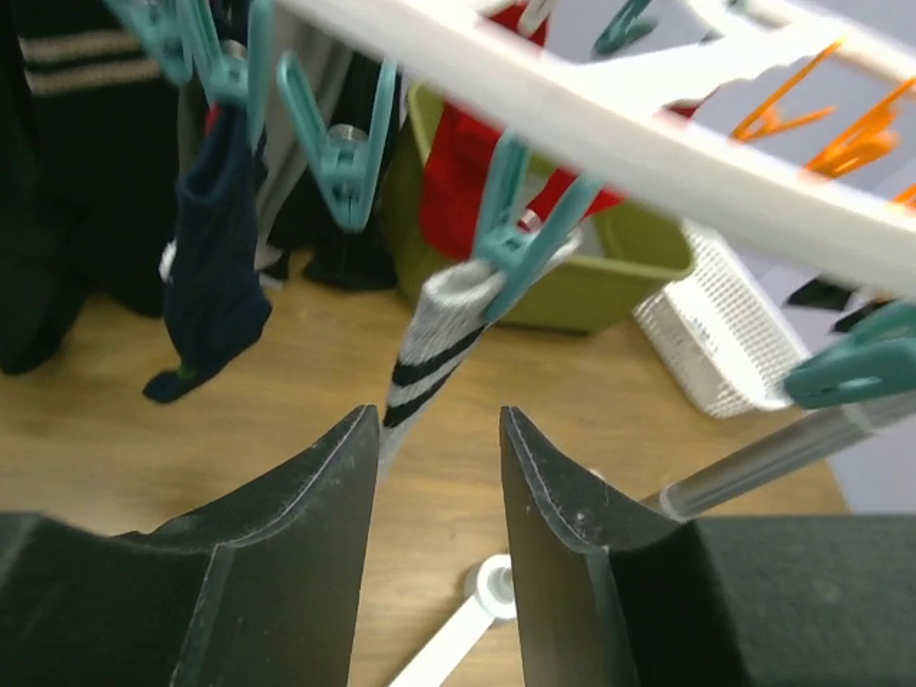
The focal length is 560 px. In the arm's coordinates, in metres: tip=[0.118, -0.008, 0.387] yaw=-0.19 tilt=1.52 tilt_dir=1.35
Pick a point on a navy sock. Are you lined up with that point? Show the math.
Navy sock: at (211, 213)
Spot straight below the gripper: (241, 643)
Offset right in the picture ~ -0.073 m
Offset up in the picture ~ 0.074 m
Picture right, in the arm's axes = (cos(yaw), sin(yaw)) = (cos(-0.19), sin(-0.19)) = (0.982, -0.189)
Picture up, in the arm's axes = (-sin(yaw), cos(yaw)) = (0.189, 0.982)
Move = offset right * picture right + offset up * picture up = -0.073 * (0.982, -0.189) + 0.074 * (0.189, 0.982) = (-0.058, 0.086) m
Goal = tip + move = (0.118, -0.008) + (-0.058, 0.086) = (0.060, 0.078) m
Length of the move = sqrt((-0.058)**2 + 0.086**2) = 0.104 m
Lined up (within 0.02 m)? 0.104 >= 0.02, so no
